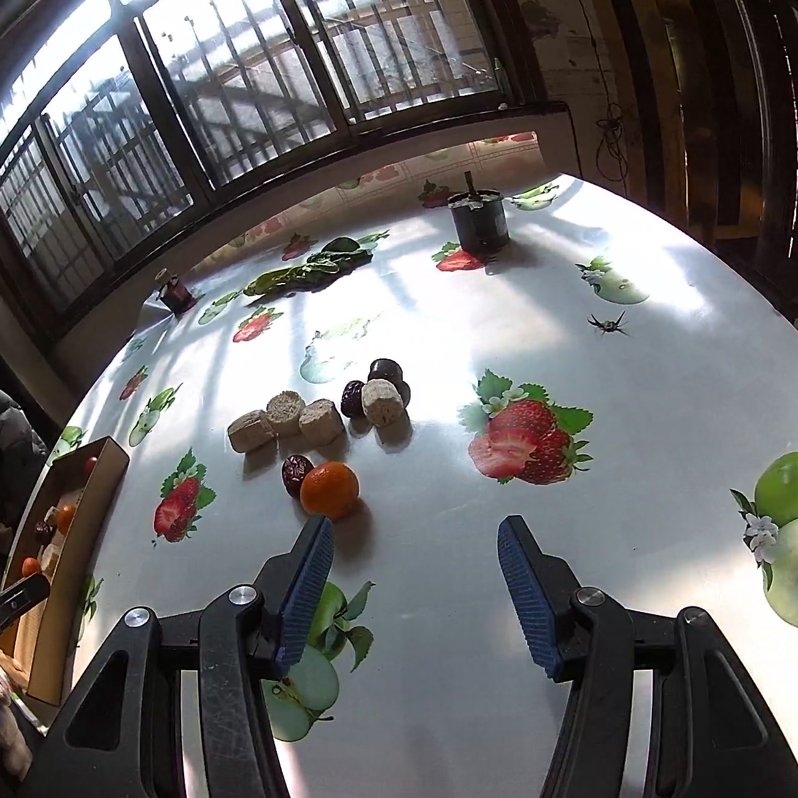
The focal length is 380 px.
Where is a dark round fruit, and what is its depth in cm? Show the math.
Position in the image: (298, 466)
Edges: (286, 490), (302, 455)
Size in the image = √((302 − 286)² + (490 − 455)²) = 38 px
Physical size ≈ 2.4 cm
Distance from the camera = focal length × physical size / size in the image = 380 × 2.4 / 38 = 24.0 cm
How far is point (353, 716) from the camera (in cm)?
13.2
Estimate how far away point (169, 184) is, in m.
1.072
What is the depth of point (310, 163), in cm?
101.2
